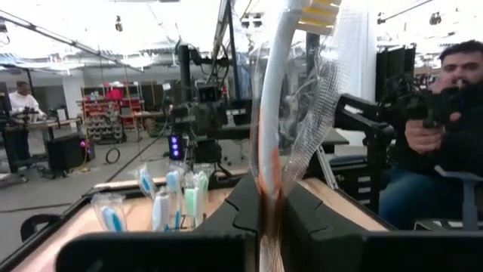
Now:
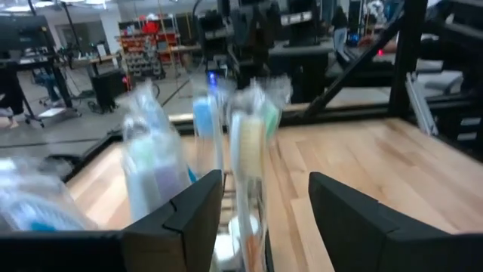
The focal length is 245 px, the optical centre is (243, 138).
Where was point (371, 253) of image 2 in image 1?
on the gripper
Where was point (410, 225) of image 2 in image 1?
on the gripper
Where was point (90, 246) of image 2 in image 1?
on the gripper
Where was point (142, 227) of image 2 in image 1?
on the gripper
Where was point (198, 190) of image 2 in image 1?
on the gripper
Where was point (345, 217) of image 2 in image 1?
on the gripper
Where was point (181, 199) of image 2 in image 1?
on the gripper
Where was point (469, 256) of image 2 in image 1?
on the gripper
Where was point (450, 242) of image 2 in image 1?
on the gripper
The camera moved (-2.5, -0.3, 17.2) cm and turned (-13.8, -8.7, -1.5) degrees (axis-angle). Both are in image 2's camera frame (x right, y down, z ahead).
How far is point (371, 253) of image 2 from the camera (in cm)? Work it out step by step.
In image 1: it moves with the camera, so can't triangulate
Estimated depth ≈ 6.3 cm
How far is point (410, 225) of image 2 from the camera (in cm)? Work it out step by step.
In image 1: it moves with the camera, so can't triangulate
Estimated depth ≈ 6.1 cm
